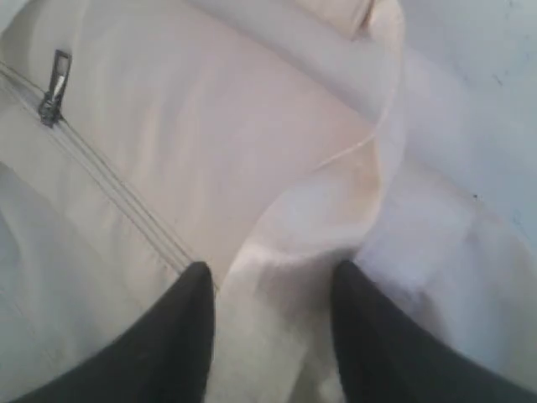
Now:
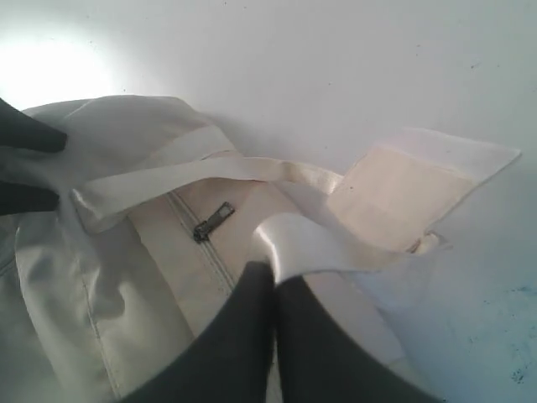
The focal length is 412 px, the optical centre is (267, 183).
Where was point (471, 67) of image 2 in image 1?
out of view
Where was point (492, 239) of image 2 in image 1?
out of view
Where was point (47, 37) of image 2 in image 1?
out of view
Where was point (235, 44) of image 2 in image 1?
out of view
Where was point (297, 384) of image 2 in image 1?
on the gripper
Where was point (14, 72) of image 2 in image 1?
out of view
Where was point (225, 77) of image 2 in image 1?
out of view
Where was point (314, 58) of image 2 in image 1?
out of view
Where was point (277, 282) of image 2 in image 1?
on the gripper
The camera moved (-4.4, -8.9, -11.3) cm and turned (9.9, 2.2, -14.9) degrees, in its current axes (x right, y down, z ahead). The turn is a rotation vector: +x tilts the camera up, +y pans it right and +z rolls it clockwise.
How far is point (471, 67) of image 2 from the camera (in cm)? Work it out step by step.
Same point in image 1: out of view, so can't triangulate
Depth ≈ 30.2 cm
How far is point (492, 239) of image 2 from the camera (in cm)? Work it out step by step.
Same point in image 1: out of view, so can't triangulate
Depth ≈ 27.4 cm
